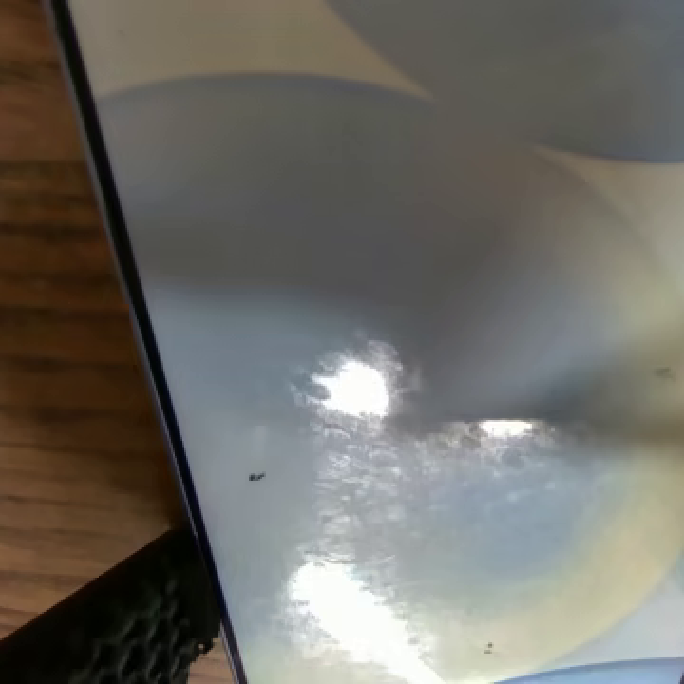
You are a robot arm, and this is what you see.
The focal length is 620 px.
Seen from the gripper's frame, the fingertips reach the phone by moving 0.8 cm right, 5.4 cm up and 0.3 cm back.
